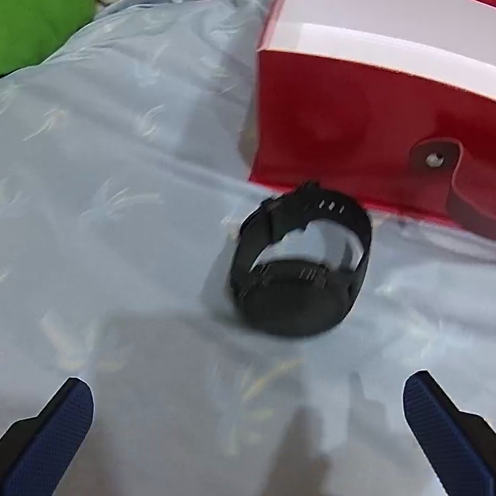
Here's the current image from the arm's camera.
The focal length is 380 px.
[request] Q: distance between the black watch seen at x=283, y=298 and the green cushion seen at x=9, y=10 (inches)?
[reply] 17.6 in
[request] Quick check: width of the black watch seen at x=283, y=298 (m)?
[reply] 0.060 m
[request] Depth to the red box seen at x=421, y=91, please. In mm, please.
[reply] 145 mm
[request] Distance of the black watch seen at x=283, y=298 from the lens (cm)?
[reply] 14.9 cm
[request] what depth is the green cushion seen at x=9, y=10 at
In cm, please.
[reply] 30.2 cm
